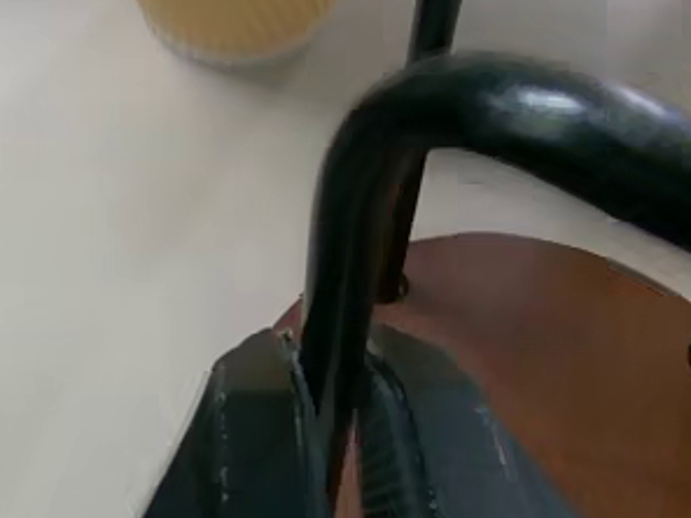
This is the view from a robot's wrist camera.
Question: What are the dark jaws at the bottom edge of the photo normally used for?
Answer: They are normally used for gripping and moving objects.

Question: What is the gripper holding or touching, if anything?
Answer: The gripper's jaws are closed around or touching a bent, shiny black rod.

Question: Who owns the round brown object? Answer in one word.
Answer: Unknown

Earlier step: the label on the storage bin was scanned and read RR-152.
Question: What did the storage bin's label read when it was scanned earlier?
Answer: The storage bin's label read RR-152.

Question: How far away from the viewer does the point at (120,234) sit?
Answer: 212 mm

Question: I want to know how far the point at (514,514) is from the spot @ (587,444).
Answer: 120 mm

